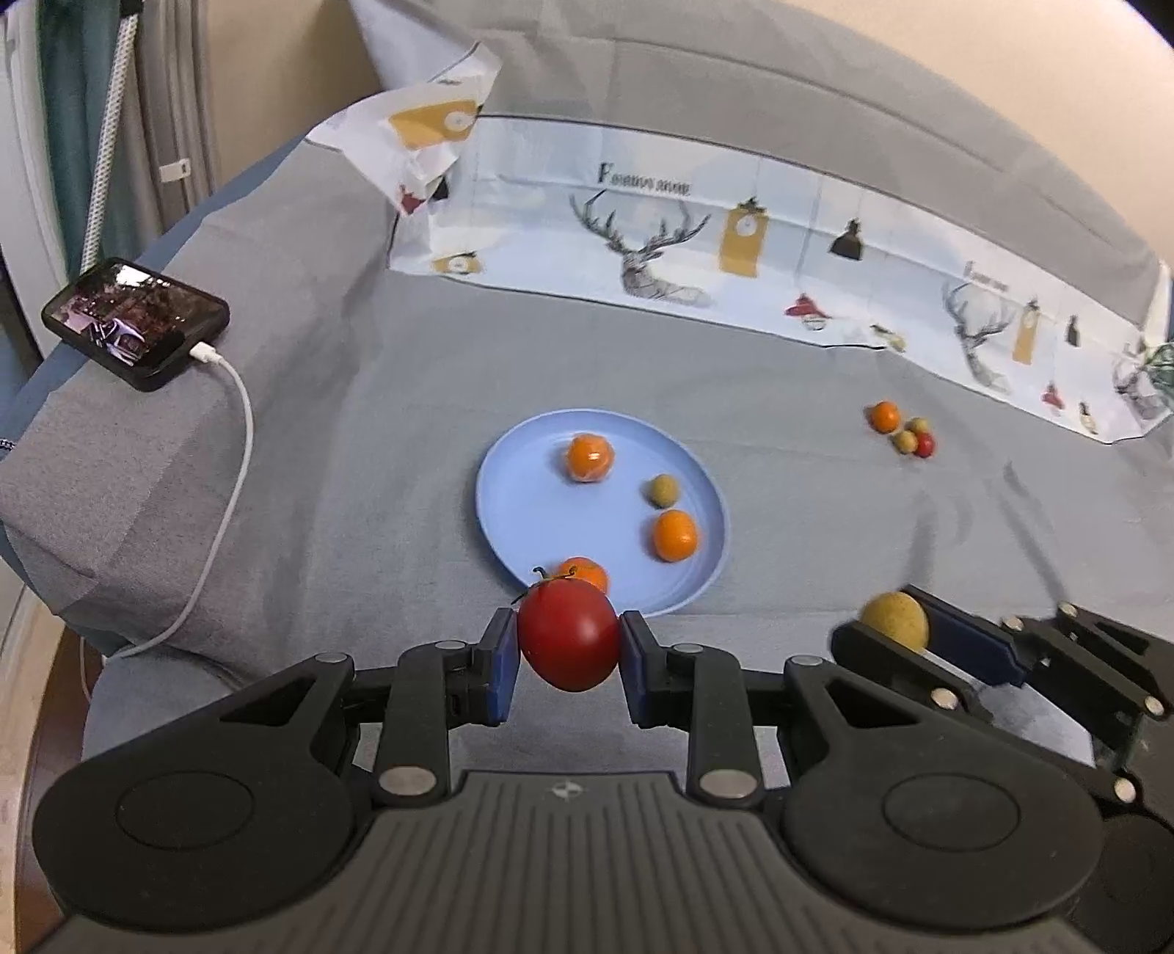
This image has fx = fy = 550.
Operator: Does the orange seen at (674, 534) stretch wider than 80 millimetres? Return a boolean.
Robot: false
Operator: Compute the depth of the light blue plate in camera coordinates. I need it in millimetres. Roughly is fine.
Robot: 408 millimetres or so.
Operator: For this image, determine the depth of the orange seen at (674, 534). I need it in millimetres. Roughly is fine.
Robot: The orange seen at (674, 534) sits about 395 millimetres away.
